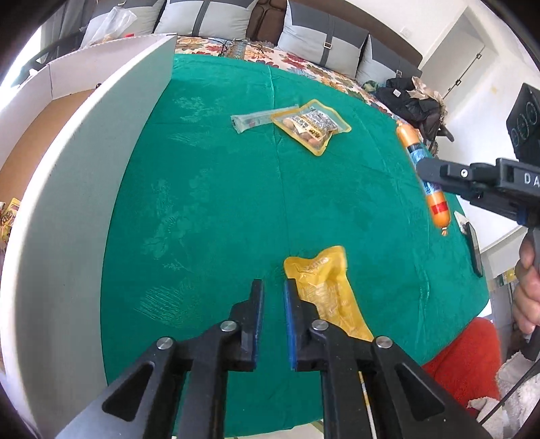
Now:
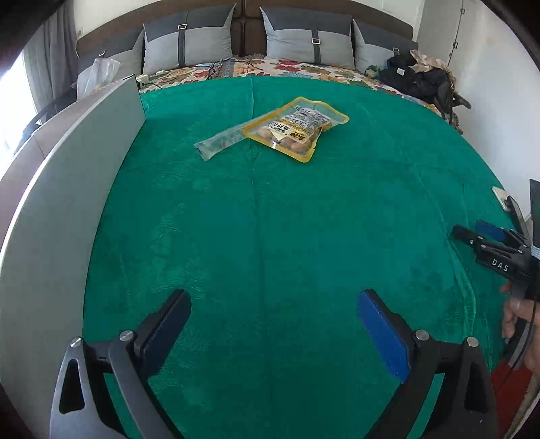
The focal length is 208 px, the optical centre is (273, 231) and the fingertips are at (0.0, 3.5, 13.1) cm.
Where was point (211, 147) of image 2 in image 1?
[245, 123]
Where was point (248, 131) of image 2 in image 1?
[275, 118]
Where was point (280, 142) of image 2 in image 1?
[300, 134]
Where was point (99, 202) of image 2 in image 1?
[130, 145]
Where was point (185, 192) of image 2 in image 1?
[220, 155]
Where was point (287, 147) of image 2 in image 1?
[305, 140]
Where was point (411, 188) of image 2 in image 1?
[389, 195]
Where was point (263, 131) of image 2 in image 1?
[287, 122]
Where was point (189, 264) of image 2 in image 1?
[224, 218]
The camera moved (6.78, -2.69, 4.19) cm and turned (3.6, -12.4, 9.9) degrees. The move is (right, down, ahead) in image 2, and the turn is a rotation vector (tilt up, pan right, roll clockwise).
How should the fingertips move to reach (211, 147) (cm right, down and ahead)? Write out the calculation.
Match in image 1: (245, 123)
Lens distortion: noticeable, but triangulation still works here
With the camera's turn undone = (245, 123) rotated by (-3.6, 12.4, -9.9) degrees = (274, 143)
Disparity in x = 274 - 211 = 63 px
Pixels from centre = 274 - 273 = 1 px
Depth = (focal length × move right - pixels from centre × move ahead) / disparity = (208 × 6.78 - 1 × 4.19) / 63 = (1410.24 - 4.19) / 63 = 1406.05 / 63 = 22.3 cm
Right of the camera ≈ -7.2 cm
Down from the camera ≈ -10.0 cm
Offset = (right, down, depth) - fingertips = (-7.2, -10.0, 22.3) - (0.0, 3.5, 13.1) = (-7.2, -13.5, 9.2) cm
Between the fingers? no
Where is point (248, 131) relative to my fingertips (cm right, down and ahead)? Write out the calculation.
Match in image 1: (275, 118)
Lens distortion: noticeable, but triangulation still works here
With the camera's turn undone = (275, 118) rotated by (-3.6, 12.4, -9.9) degrees = (301, 130)
Disparity in x = 301 - 248 = 53 px
Pixels from centre = 301 - 273 = 28 px
Depth = (focal length × move right - pixels from centre × move ahead) / disparity = (208 × 6.78 - 28 × 4.19) / 53 = (1410.24 - 117.32) / 53 = 1292.92 / 53 = 24.4 cm
Right of the camera ≈ -3.1 cm
Down from the camera ≈ -12.9 cm
Offset = (right, down, depth) - fingertips = (-3.1, -12.9, 24.4) - (0.0, 3.5, 13.1) = (-3.1, -16.4, 11.3) cm
Between the fingers? no
